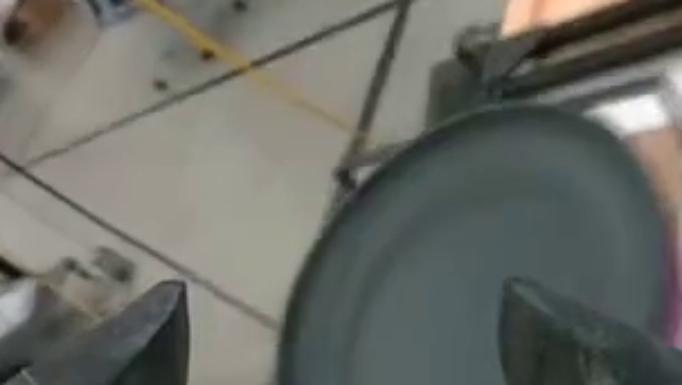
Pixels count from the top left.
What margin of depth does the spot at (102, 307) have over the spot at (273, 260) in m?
0.43
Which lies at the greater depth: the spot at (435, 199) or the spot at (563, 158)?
spot at (435, 199)
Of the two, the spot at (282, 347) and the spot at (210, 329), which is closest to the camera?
spot at (282, 347)
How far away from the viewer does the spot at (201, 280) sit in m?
2.33
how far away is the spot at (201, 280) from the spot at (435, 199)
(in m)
2.06
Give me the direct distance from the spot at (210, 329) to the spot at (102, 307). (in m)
0.62
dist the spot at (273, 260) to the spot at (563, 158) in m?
1.87
